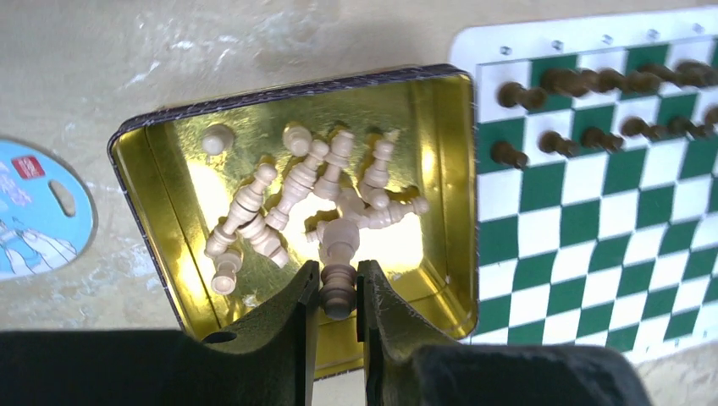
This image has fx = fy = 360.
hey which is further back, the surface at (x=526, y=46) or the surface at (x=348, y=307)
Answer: The surface at (x=526, y=46).
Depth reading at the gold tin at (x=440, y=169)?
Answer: 24.1 cm.
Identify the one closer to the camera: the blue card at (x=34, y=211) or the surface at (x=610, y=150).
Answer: The blue card at (x=34, y=211).
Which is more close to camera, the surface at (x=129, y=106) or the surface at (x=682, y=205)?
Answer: The surface at (x=129, y=106).
